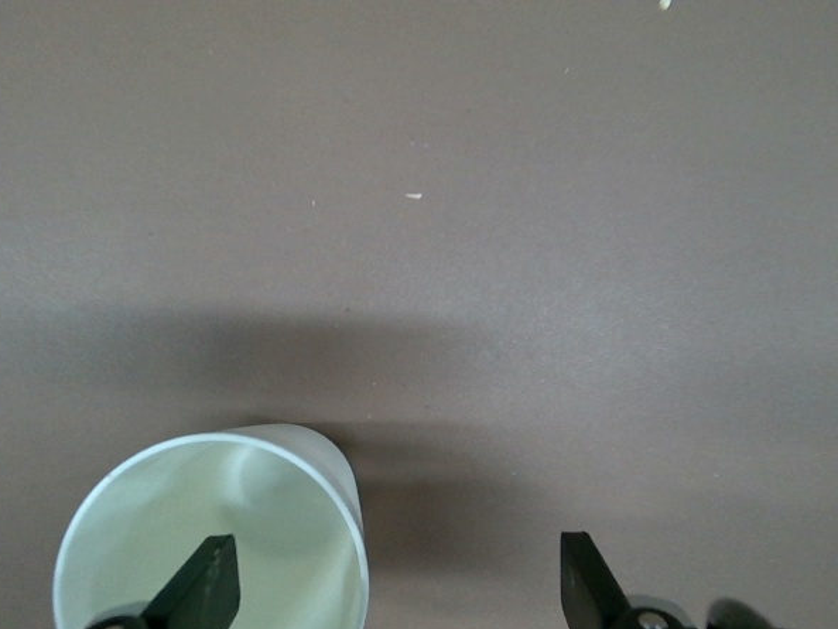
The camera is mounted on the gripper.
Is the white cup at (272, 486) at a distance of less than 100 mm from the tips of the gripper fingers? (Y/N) Y.
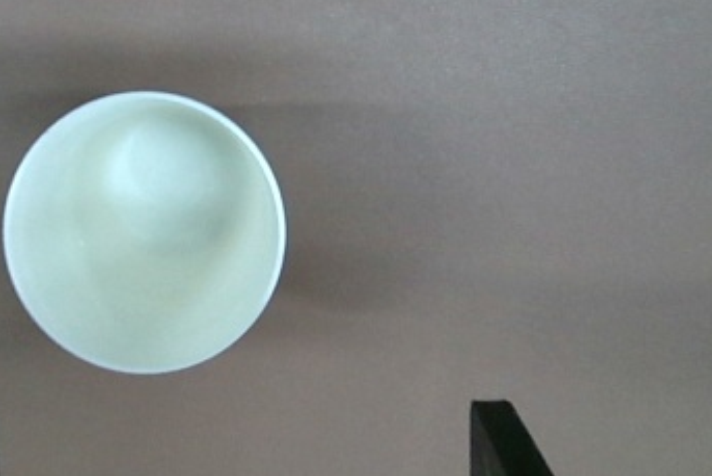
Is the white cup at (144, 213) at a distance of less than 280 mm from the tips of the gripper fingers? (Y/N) Y.
